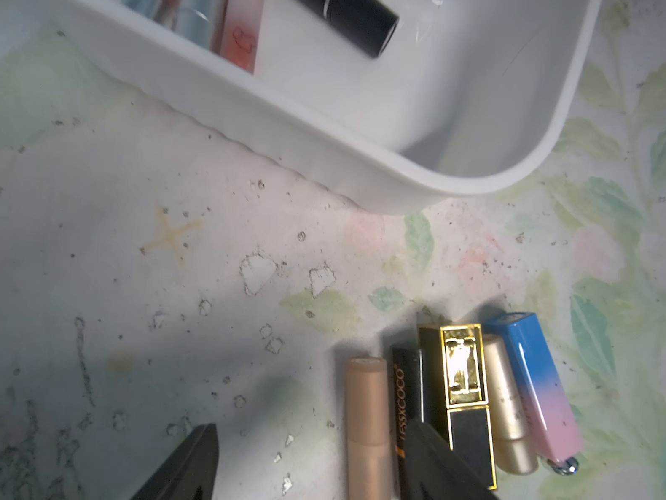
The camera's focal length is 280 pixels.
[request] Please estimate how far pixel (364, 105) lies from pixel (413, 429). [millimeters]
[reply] approx. 158 mm
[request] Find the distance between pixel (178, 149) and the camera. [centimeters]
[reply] approx. 14.9 cm
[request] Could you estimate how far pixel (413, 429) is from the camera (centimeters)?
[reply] approx. 8.7 cm
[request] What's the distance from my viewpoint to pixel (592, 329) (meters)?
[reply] approx. 0.187 m
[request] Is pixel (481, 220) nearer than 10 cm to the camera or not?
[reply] nope
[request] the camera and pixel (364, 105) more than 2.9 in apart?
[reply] yep
